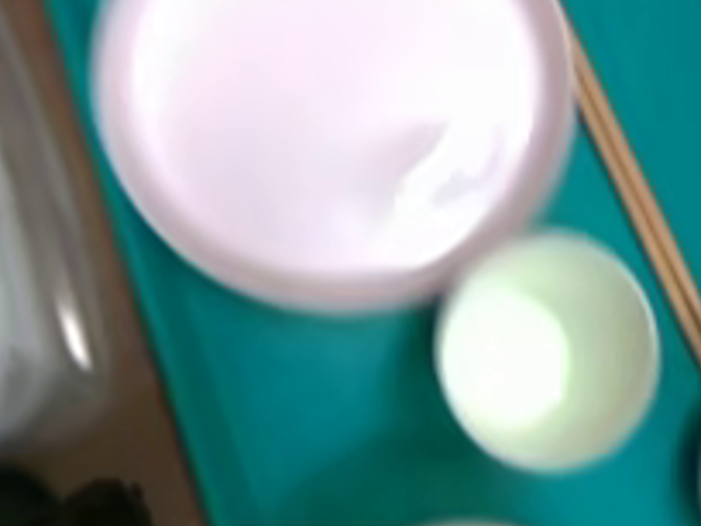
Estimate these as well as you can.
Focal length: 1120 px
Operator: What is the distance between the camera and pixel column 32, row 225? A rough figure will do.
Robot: approximately 45 cm
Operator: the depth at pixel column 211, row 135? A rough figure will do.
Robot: approximately 47 cm
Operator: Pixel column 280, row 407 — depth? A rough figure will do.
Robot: approximately 46 cm
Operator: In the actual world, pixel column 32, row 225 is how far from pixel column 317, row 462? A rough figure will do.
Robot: approximately 14 cm
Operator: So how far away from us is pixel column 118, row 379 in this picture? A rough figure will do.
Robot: approximately 46 cm
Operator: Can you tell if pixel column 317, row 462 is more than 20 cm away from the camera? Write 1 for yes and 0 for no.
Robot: 1
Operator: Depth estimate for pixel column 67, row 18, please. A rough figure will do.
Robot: approximately 46 cm
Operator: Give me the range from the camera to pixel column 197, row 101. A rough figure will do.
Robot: approximately 47 cm
